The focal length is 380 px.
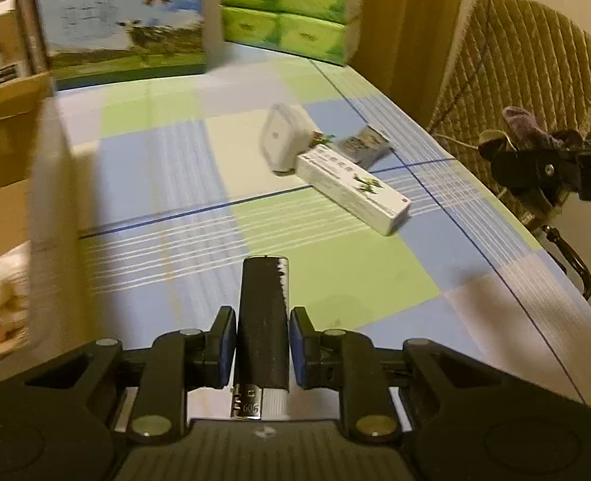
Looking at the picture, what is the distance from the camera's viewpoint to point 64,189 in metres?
0.303

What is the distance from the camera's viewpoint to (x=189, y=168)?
0.422 metres

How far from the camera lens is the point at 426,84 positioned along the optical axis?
99.8 cm

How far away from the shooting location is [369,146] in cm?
44.2

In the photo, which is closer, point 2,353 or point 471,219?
point 2,353

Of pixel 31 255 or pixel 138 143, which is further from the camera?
pixel 138 143

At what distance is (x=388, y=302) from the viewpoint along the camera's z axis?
0.323m

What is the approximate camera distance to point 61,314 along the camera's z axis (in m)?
0.199

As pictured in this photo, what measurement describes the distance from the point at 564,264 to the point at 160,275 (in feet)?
2.340

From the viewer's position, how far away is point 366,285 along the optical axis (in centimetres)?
33.5

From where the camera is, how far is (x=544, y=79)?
64.7cm

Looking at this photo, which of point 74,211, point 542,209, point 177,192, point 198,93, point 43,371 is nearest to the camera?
point 43,371

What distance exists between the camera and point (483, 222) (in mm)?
403

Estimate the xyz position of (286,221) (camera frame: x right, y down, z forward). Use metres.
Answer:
(-0.009, -0.018, 0.380)

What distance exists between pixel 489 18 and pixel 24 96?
93.2 cm

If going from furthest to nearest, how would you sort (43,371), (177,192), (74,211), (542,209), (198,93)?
(198,93) → (177,192) → (74,211) → (542,209) → (43,371)

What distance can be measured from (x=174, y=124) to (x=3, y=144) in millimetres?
230

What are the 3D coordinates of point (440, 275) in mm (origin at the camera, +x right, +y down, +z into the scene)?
(139, 34, 348)

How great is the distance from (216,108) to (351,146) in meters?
0.210

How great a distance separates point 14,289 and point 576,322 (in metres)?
0.517

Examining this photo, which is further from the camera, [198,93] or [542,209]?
[198,93]

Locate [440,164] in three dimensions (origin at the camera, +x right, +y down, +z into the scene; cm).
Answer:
(19.1, -9.6, 46.9)

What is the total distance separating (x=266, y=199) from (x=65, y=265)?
0.216m
